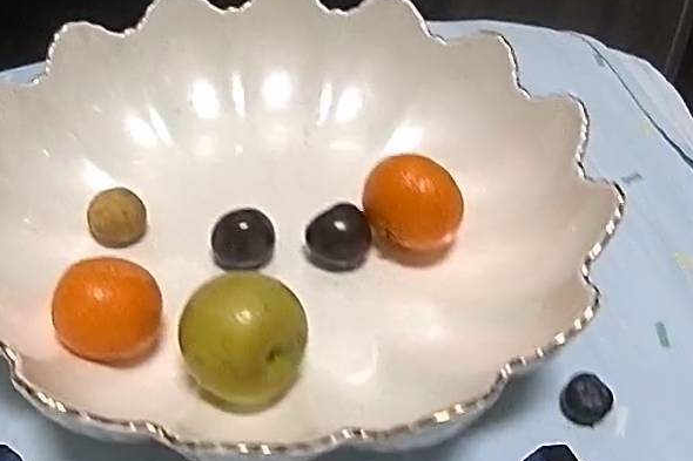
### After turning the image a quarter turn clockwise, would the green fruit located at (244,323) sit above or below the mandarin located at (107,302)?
below

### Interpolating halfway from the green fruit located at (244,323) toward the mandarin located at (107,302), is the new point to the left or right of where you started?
left

